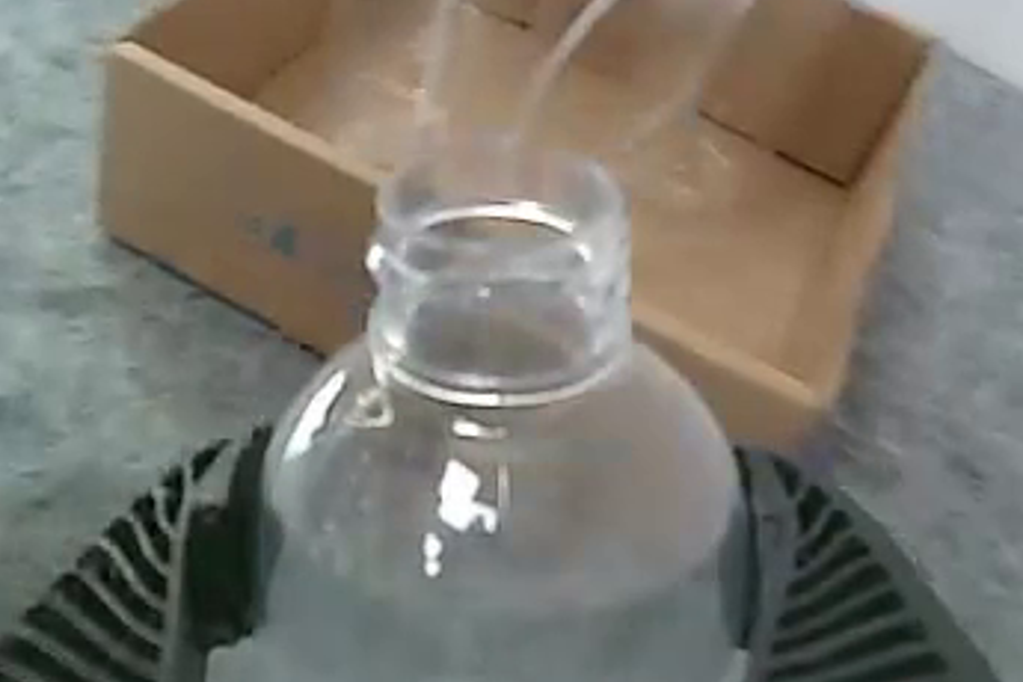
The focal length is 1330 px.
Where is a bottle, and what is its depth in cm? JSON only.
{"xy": [505, 585], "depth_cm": 10.4}
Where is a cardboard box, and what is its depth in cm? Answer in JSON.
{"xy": [235, 179], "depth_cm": 27.3}
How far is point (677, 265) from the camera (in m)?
0.348
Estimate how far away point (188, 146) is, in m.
0.273
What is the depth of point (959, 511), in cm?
31.4
